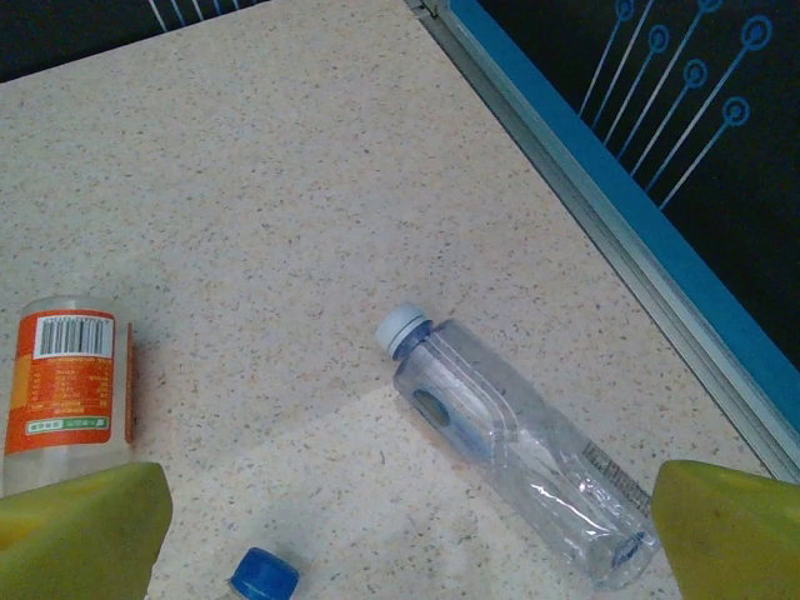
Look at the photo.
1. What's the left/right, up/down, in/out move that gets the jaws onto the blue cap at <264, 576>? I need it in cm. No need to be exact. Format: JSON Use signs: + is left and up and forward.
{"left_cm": 7, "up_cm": -14, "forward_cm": 8}
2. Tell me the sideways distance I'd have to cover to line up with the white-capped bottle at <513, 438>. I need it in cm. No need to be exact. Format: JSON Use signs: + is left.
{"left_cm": -5}
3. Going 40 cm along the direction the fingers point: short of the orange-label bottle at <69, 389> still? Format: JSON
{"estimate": false}
